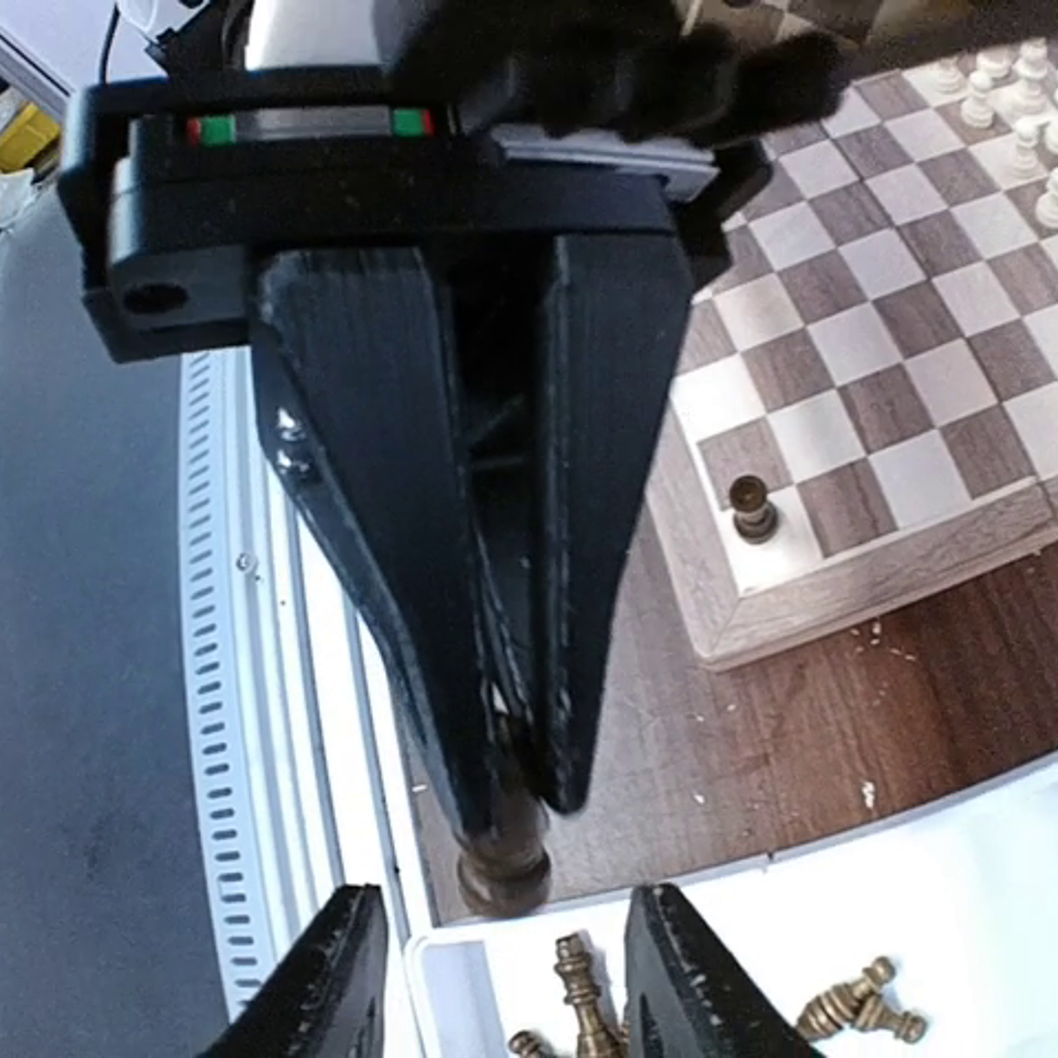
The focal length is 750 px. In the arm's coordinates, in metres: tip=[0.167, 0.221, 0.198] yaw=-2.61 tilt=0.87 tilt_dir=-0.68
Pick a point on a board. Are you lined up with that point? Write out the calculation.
Board: pixel (907, 353)
Where the gripper would land, going straight down: (548, 908)
Offset right in the picture ≈ 0.104 m
Offset up in the picture ≈ 0.170 m
Picture right, in the arm's axes = (cos(yaw), sin(yaw)) = (cos(-2.61), sin(-2.61)) = (-0.862, -0.507)
Picture up, in the arm's axes = (-sin(yaw), cos(yaw)) = (0.507, -0.862)
Move = offset right * picture right + offset up * picture up = 0.104 * (-0.862, -0.507) + 0.170 * (0.507, -0.862) = (-0.003, -0.199) m
Target = tip + move = (0.167, 0.221) + (-0.003, -0.199) = (0.164, 0.022) m
Distance to move = sqrt((-0.003)^2 + (-0.199)^2) = 0.199 m
Lined up (within 0.02 m)? 0.199 >= 0.02, so no
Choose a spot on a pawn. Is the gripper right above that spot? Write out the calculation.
Pawn: pixel (1052, 208)
Where the gripper would land, going straight down: (548, 908)
Offset right in the picture ≈ 0.191 m
Offset up in the picture ≈ 0.223 m
Picture right, in the arm's axes = (cos(yaw), sin(yaw)) = (cos(-2.61), sin(-2.61)) = (-0.862, -0.507)
Picture up, in the arm's axes = (-sin(yaw), cos(yaw)) = (0.507, -0.862)
Move = offset right * picture right + offset up * picture up = 0.191 * (-0.862, -0.507) + 0.223 * (0.507, -0.862) = (-0.052, -0.289) m
Target = tip + move = (0.167, 0.221) + (-0.052, -0.289) = (0.115, -0.068) m
Distance to move = sqrt((-0.052)^2 + (-0.289)^2) = 0.294 m
Lined up (within 0.02 m)? 0.294 >= 0.02, so no
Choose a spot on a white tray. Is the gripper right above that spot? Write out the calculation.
White tray: pixel (1023, 898)
Where the gripper would land, going straight down: (548, 908)
Offset right in the picture ≈ 0.120 m
Offset up in the picture ≈ -0.037 m
Picture right, in the arm's axes = (cos(yaw), sin(yaw)) = (cos(-2.61), sin(-2.61)) = (-0.862, -0.507)
Picture up, in the arm's axes = (-sin(yaw), cos(yaw)) = (0.507, -0.862)
Move = offset right * picture right + offset up * picture up = 0.120 * (-0.862, -0.507) + (-0.037) * (0.507, -0.862) = (-0.122, -0.029) m
Target = tip + move = (0.167, 0.221) + (-0.122, -0.029) = (0.045, 0.192) m
Distance to move = sqrt((-0.122)^2 + (-0.029)^2) = 0.125 m
Lined up (within 0.02 m)? 0.125 >= 0.02, so no
